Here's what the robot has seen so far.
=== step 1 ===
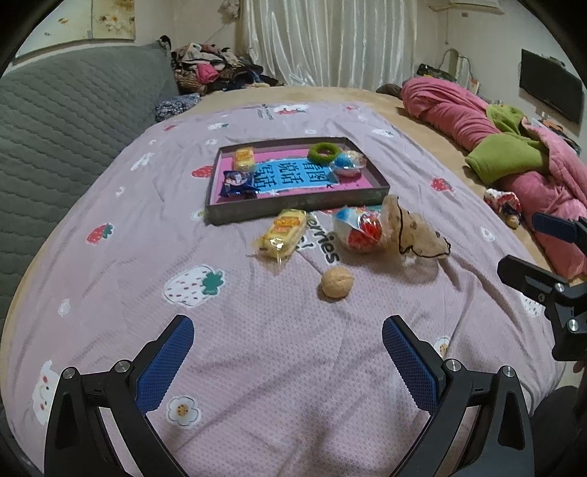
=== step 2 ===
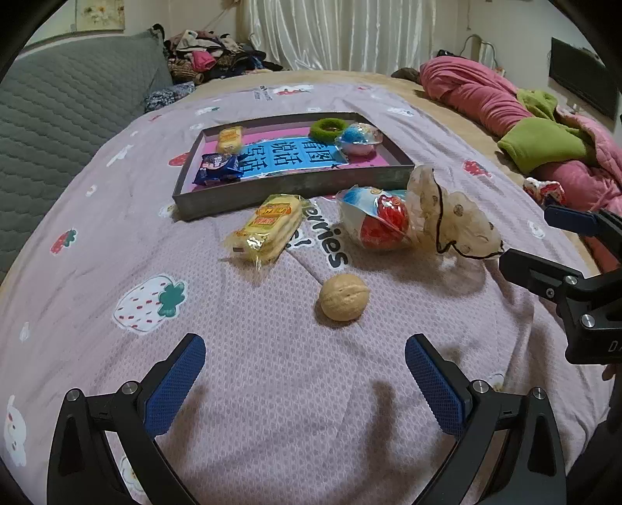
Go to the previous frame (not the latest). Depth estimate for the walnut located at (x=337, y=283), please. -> Roughly 8.9 inches.
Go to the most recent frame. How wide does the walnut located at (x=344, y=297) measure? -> Close to 1.3 inches.
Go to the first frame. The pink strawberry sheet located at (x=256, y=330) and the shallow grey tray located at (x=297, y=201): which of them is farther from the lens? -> It's the shallow grey tray.
